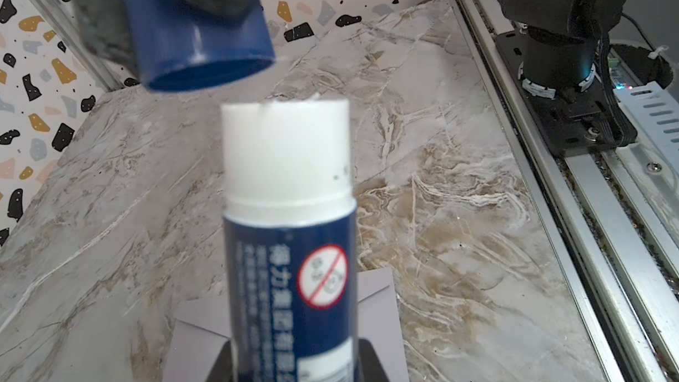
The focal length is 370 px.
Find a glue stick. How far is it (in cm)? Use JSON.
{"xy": [286, 142], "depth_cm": 5.9}
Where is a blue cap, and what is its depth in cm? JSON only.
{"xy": [197, 50], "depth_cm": 6.3}
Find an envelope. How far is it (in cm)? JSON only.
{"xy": [201, 327], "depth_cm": 36.3}
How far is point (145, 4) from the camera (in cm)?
6.3
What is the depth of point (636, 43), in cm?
41.3
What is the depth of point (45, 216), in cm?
57.4
